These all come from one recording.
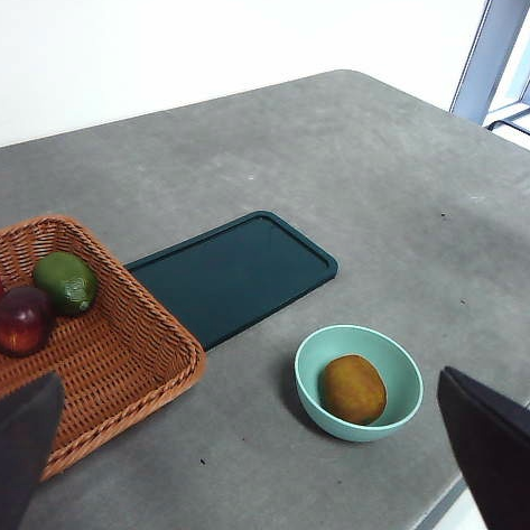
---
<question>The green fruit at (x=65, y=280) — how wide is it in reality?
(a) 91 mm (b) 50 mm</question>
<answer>(b)</answer>
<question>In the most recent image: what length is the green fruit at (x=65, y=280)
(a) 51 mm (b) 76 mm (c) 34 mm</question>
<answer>(b)</answer>
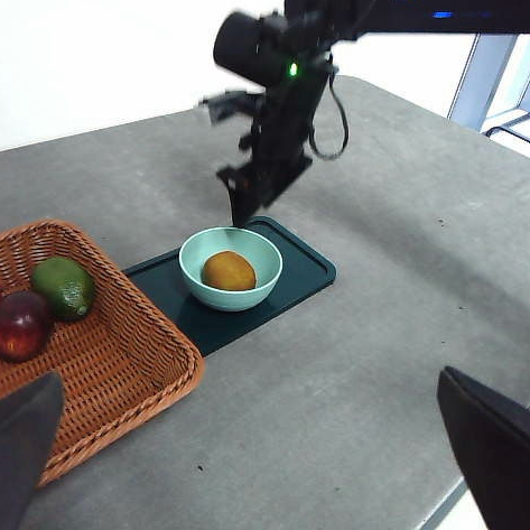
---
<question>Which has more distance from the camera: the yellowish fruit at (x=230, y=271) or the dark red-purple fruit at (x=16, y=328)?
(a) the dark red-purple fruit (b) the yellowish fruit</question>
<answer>(b)</answer>
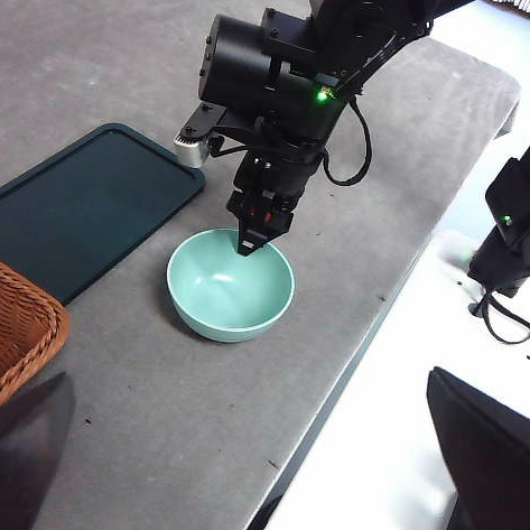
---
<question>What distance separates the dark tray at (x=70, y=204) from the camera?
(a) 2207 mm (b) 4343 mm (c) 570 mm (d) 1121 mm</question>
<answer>(c)</answer>
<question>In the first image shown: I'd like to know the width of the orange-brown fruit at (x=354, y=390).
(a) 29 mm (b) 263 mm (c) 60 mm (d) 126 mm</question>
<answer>(c)</answer>
